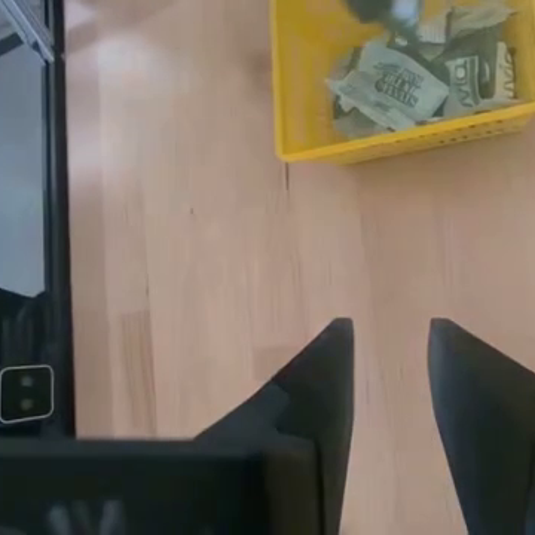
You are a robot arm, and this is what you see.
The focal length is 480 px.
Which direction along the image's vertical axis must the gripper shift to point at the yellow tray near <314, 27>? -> Up.
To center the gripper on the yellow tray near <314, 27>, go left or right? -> Left.
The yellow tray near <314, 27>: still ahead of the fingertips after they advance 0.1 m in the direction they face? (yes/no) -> Yes.
